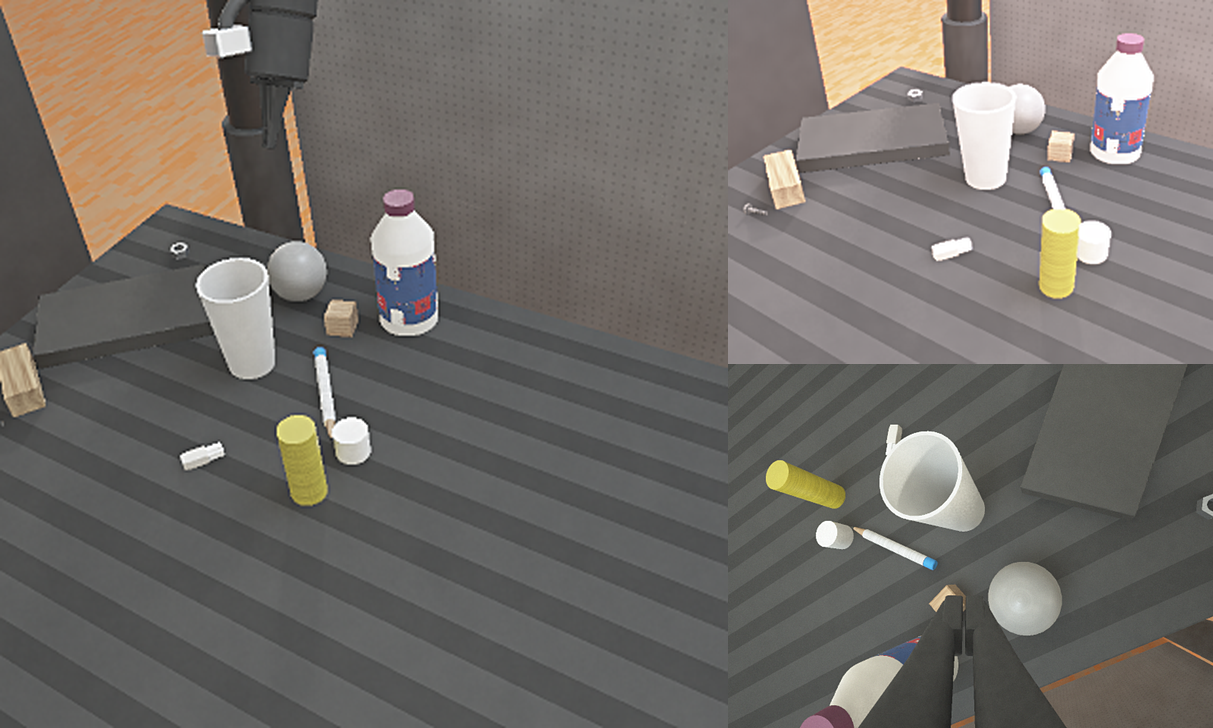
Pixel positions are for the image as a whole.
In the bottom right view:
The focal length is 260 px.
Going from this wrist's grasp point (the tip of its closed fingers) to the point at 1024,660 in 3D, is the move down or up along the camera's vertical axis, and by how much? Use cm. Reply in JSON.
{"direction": "down", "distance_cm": 9.6}

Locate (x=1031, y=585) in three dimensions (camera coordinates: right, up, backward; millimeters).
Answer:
(50, -33, -213)

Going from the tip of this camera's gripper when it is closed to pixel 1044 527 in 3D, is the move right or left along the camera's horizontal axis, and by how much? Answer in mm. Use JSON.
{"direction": "right", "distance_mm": 81}

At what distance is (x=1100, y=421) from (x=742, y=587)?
1.742 ft

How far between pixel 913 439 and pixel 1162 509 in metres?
0.237

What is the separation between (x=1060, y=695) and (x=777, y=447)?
111.9 cm

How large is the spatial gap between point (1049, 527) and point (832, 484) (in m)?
0.280

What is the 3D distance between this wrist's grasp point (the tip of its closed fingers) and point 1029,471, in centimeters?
21.2

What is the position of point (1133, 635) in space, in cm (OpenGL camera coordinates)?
(15.2, -8.3, -24.2)

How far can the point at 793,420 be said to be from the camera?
1.341ft

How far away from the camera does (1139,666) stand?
89.7cm

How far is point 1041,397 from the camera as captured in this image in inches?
11.61

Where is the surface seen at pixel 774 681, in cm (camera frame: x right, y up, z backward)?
(-27.0, -18.7, -35.9)

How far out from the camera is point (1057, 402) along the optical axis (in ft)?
0.879

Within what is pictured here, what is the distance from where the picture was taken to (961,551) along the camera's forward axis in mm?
302

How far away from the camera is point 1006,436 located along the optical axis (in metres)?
0.302

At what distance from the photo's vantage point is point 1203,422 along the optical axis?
0.805ft

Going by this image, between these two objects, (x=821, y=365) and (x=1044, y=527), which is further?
(x=821, y=365)

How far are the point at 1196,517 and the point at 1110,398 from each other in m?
0.138

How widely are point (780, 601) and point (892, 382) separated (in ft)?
1.139

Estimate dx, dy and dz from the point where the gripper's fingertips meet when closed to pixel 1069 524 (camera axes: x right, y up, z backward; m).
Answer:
(0.105, 0.044, -0.179)

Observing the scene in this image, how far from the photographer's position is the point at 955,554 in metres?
0.303

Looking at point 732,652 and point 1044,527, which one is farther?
point 732,652

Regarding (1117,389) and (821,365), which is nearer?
(1117,389)

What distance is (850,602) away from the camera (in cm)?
33.8
